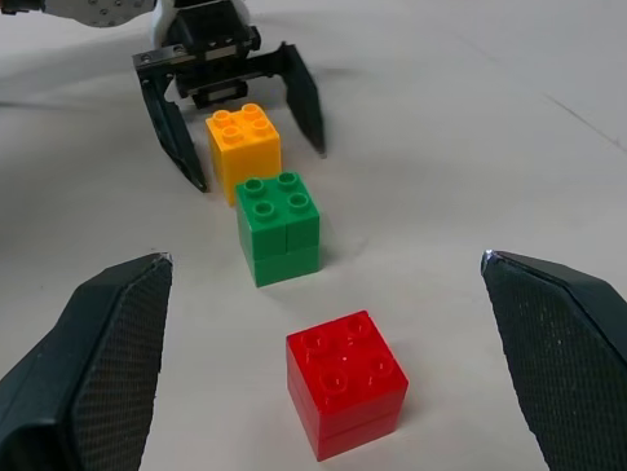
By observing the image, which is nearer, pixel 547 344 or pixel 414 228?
pixel 547 344

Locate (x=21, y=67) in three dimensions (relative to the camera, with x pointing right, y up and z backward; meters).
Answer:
(-0.220, 0.126, -0.366)

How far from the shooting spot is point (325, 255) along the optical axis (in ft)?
0.81

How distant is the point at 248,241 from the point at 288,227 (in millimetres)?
20

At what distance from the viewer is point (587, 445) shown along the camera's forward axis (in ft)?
0.24

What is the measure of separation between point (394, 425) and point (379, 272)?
2.99 inches

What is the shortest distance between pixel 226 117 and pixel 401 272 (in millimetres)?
114

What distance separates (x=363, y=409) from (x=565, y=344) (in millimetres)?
96

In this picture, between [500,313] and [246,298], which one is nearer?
[500,313]

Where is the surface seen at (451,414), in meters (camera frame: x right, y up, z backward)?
(0.050, -0.065, -0.192)

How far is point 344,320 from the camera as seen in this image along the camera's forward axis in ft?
0.58

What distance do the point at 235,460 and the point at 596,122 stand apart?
302mm

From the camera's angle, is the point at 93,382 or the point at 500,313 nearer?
the point at 93,382

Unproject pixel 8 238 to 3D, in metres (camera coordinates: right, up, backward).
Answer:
(-0.154, -0.002, -0.249)

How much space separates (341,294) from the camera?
232mm

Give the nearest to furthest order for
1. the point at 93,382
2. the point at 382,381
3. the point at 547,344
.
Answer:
the point at 93,382
the point at 547,344
the point at 382,381

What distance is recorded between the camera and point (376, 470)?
179 millimetres

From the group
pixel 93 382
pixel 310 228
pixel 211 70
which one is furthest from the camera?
pixel 211 70

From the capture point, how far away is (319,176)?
0.29m

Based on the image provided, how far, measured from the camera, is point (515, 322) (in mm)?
94

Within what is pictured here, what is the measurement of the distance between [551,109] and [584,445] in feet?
1.04

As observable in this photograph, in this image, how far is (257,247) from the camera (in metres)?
0.21

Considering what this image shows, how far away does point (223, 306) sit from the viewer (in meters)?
0.23
